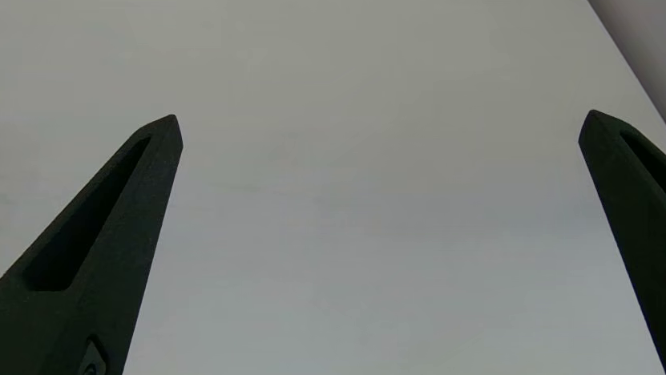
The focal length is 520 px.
Prompt: Can you tell me whether the spot at (624,70) or the spot at (194,242) is closer to the camera? Reply in plain English.
Response: The spot at (194,242).

Prompt: From the camera, how far is the spot at (228,322)? Reply in plain English.
Response: I'd estimate 0.335m.

Prompt: Between the spot at (80,364) and the spot at (73,102), which is at greater depth? Reply in plain English.
Response: the spot at (73,102)

Prompt: Which is the more faraway one, the spot at (558,34) or the spot at (253,342)? Reply in plain English.
Response: The more distant is the spot at (558,34).

